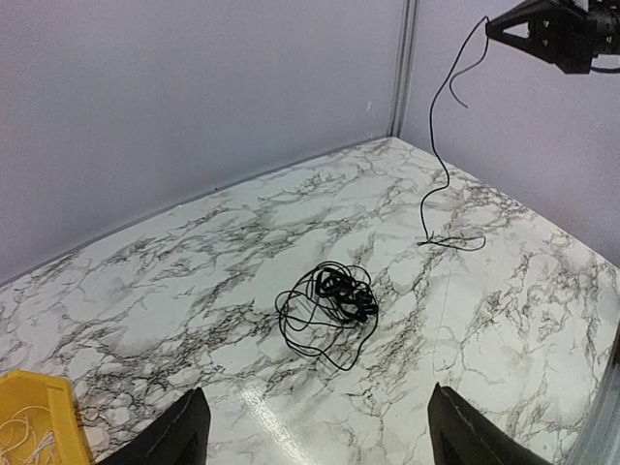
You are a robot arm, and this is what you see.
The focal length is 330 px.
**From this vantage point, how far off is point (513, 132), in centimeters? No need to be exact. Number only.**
63

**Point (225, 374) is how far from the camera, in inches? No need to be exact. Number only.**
13

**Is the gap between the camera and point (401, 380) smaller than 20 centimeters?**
No.

